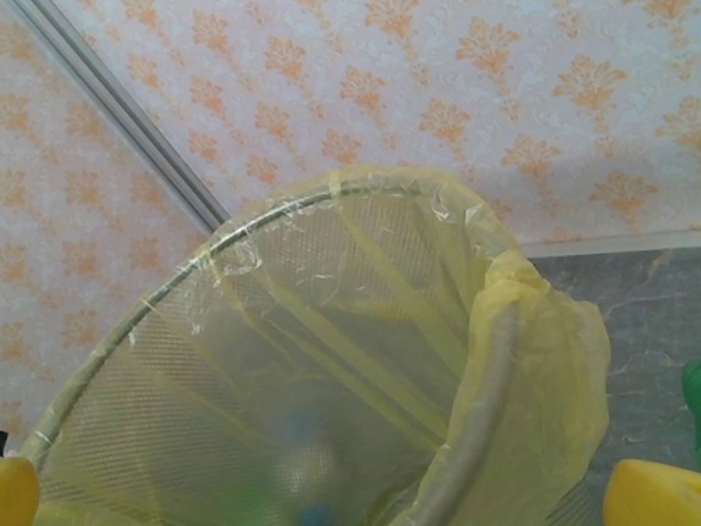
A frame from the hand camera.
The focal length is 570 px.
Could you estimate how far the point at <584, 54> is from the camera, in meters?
0.485 m
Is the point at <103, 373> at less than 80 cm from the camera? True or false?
true
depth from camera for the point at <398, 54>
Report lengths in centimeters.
55.9 cm
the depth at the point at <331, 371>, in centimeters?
40.0 cm
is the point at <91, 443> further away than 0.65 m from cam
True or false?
false
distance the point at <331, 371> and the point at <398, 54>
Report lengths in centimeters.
32.9 cm
